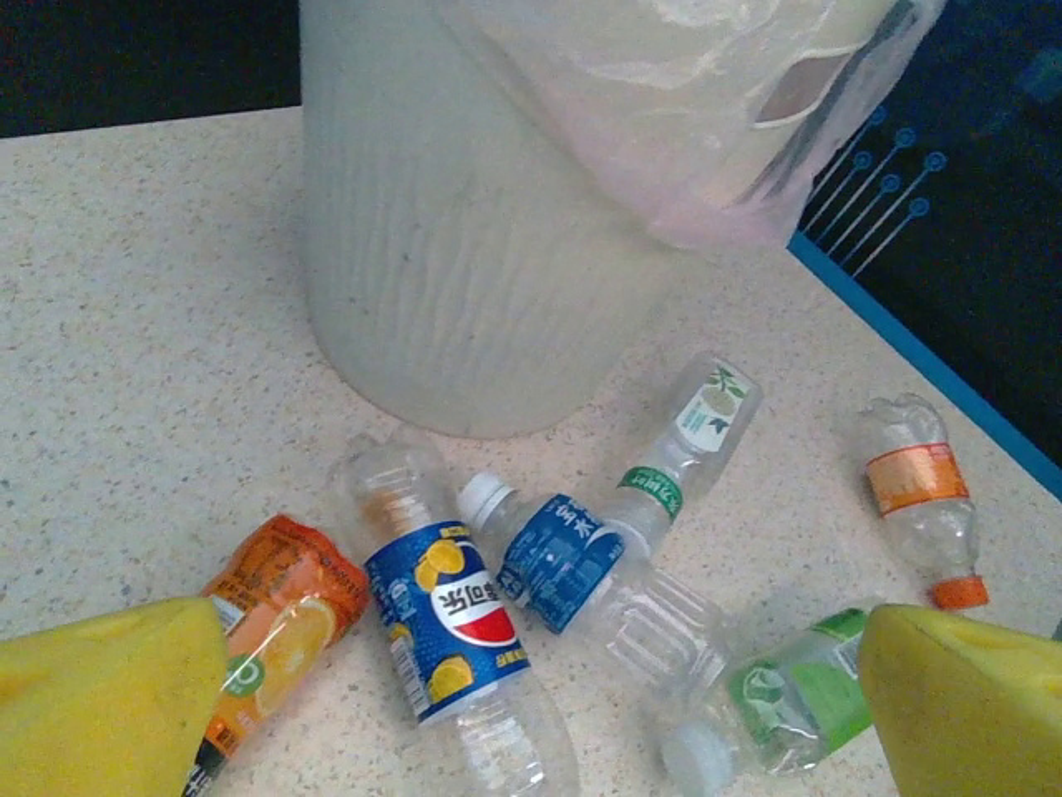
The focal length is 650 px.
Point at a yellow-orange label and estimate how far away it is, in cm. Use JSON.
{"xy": [916, 474], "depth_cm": 45.9}
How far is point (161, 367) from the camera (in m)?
0.379
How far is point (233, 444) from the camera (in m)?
0.365
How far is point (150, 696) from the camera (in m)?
0.078
